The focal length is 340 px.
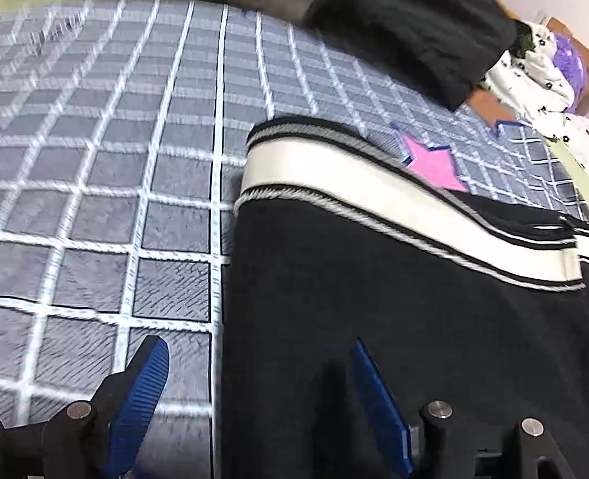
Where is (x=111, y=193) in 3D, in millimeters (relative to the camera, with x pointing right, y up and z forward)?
(-100, 26, 169)

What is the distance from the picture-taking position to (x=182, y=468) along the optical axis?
0.341 ft

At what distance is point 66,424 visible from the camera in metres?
0.06

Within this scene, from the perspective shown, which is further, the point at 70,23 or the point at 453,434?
the point at 70,23

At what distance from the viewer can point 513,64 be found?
2.683ft

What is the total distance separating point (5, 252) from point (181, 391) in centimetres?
11.2

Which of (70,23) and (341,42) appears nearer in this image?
(70,23)

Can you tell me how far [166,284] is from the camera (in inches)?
5.90

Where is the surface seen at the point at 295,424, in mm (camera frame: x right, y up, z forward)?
(2, -63, 106)

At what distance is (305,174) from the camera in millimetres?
162

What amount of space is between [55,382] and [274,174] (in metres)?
0.14

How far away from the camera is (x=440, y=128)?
367 millimetres

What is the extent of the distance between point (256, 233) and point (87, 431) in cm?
10.2

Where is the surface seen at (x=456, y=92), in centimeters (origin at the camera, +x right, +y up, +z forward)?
(22.2, 19.9, 39.7)

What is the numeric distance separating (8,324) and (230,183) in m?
0.15

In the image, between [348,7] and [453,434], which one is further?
[348,7]

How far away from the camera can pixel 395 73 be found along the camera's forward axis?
41.9 centimetres

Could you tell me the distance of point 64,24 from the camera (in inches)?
10.39

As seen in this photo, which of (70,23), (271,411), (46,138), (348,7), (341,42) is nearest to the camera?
(271,411)

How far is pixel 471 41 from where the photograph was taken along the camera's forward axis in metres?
0.38

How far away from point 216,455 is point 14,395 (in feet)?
0.29

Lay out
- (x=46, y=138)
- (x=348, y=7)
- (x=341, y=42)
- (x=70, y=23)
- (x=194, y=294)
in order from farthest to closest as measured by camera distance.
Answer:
(x=341, y=42), (x=348, y=7), (x=70, y=23), (x=46, y=138), (x=194, y=294)

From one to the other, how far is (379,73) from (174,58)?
25.8 cm
